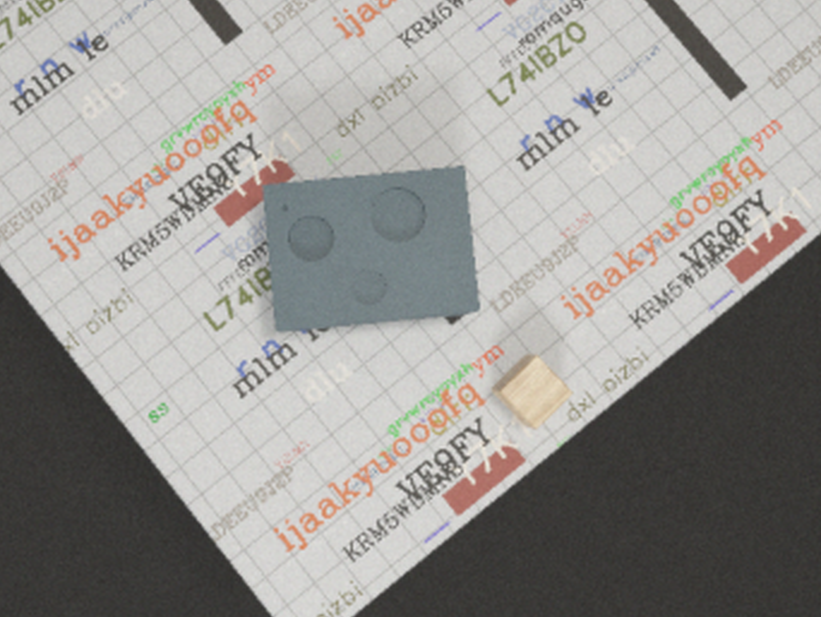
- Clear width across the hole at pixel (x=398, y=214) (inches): 1.6 inches
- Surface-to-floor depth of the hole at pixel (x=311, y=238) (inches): 0.3 inches
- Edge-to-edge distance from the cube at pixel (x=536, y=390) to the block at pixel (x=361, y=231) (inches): 2.2 inches
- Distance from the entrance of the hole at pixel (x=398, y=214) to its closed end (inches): 0.3 inches
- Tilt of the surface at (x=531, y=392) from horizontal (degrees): 0°
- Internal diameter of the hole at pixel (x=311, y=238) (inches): 1.3 inches
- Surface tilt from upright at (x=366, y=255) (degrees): 90°
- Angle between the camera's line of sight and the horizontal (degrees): 84°
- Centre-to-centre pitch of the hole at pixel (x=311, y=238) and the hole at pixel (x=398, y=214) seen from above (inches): 2.6 inches
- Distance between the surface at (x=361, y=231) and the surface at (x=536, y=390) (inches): 7.0 inches
